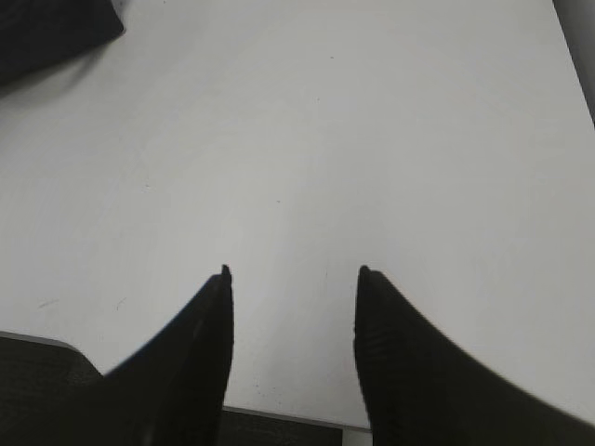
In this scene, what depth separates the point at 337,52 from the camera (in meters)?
0.529

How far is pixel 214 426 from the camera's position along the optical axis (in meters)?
0.097

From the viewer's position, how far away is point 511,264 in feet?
1.276

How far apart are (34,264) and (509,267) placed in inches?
15.14

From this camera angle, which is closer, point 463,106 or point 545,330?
point 545,330

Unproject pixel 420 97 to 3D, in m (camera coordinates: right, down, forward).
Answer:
(0.131, -0.119, 0.497)

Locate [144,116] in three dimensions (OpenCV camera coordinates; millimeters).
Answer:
(-153, -89, 453)

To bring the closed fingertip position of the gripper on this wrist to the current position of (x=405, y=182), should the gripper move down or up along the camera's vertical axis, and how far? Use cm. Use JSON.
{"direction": "up", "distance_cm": 4.8}

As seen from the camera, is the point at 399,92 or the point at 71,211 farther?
the point at 399,92

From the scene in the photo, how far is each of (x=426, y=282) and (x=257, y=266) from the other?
138 mm

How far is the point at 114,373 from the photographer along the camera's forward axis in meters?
0.075

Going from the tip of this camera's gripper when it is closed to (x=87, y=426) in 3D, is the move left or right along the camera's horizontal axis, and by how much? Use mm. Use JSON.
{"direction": "left", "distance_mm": 26}

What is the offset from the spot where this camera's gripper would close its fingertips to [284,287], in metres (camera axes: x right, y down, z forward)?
(-0.011, 0.039, 0.242)

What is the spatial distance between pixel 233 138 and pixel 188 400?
15.24 inches

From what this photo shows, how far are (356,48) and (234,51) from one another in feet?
0.464

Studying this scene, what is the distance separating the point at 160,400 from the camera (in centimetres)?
6.7

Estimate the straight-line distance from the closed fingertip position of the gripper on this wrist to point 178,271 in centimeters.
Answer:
26.2

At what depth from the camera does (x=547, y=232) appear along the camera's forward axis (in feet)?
1.344

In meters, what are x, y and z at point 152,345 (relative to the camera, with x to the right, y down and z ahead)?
(-0.027, 0.025, 0.084)

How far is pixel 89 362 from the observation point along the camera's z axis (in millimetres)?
328

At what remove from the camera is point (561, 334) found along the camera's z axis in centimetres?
35.8

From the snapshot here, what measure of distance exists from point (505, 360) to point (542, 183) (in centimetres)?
18.6

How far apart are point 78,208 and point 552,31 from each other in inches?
23.21

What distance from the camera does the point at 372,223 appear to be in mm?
402
